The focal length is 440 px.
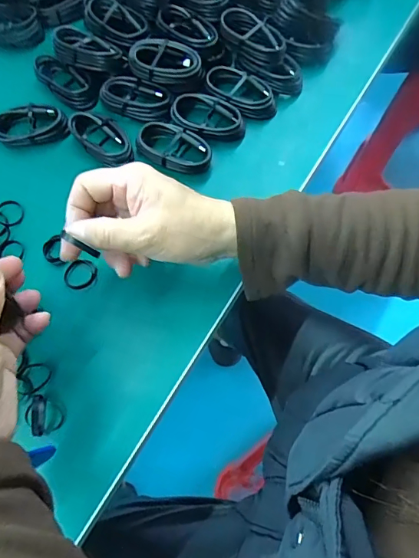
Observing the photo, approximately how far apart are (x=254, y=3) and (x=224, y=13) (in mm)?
45

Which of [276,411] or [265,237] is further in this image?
[276,411]

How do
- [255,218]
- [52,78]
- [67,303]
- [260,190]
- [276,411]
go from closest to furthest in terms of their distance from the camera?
1. [255,218]
2. [67,303]
3. [260,190]
4. [52,78]
5. [276,411]

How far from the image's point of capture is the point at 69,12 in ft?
1.581

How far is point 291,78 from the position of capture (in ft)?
1.413

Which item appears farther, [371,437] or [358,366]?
[358,366]

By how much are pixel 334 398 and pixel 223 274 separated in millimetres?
167

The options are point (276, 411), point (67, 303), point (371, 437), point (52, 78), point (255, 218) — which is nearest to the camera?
point (371, 437)

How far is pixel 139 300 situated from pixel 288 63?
28.0 centimetres

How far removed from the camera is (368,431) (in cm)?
17.9

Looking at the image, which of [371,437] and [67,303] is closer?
[371,437]

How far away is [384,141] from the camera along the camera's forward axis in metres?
1.028

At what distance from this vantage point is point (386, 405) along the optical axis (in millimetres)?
179

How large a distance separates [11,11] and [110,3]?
0.114 metres

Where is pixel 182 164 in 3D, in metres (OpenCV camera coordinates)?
(-0.025, -0.105, 0.402)

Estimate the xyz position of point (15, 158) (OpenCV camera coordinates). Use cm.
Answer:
(-18.7, -11.7, 42.4)

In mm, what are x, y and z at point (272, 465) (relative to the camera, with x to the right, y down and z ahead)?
(59, 176, 414)

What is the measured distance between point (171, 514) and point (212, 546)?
0.072 metres

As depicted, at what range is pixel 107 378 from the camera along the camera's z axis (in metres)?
0.359

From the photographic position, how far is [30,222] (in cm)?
40.3

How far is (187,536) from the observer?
1.652ft

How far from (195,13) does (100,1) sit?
0.312 feet

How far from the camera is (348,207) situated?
317 mm
